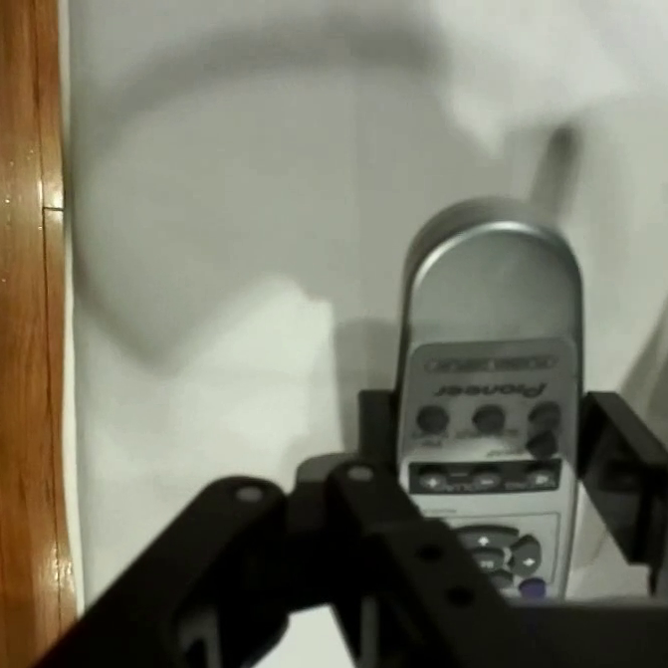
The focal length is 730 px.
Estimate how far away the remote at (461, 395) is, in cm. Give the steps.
Actual span ~ 4.0 cm
Endpoints: (397, 392), (579, 402)
Span in the image = sqrt((579 - 397)**2 + (402 - 392)**2) = 182 px
Distance from the camera = focal length * actual span / span in the image = 730 * 4.0 / 182 = 16.0 cm
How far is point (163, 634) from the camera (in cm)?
8.8
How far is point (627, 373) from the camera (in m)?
0.260
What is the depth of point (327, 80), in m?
0.220
